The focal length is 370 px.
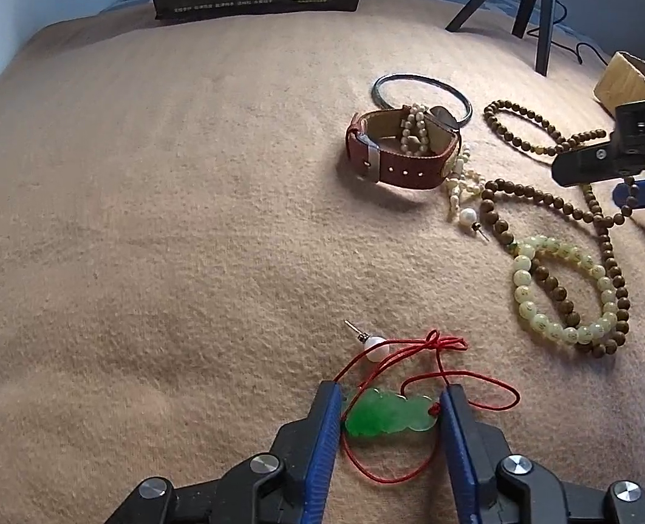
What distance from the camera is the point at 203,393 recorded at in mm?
116

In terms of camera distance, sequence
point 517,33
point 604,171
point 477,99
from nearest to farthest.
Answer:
point 604,171 → point 477,99 → point 517,33

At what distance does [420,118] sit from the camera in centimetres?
18.7

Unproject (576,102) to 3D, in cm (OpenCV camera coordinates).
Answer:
(23.6, -16.5, 27.9)

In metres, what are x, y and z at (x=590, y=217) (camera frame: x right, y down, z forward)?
(0.145, -0.029, 0.166)

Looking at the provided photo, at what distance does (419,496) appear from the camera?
0.319 feet

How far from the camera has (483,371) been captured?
0.399 feet

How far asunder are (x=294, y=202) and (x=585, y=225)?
158 mm

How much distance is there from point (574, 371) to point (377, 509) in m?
0.10

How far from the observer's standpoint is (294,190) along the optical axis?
17.1 cm

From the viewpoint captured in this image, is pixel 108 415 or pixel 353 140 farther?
pixel 353 140

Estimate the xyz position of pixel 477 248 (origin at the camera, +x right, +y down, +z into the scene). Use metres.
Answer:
(0.068, -0.007, 0.156)

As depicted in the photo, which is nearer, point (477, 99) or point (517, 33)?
point (477, 99)

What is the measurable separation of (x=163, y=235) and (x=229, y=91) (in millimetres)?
126

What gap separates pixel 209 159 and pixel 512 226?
15.7cm

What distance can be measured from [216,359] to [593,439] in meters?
0.14

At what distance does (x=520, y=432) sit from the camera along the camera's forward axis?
108 millimetres

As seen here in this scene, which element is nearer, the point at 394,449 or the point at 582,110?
the point at 394,449

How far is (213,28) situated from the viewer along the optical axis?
0.31 meters

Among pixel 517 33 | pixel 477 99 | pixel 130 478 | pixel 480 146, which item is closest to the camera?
pixel 130 478

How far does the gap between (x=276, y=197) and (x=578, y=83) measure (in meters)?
0.39

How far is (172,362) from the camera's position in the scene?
122 millimetres

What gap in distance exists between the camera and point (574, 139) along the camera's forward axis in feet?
0.72
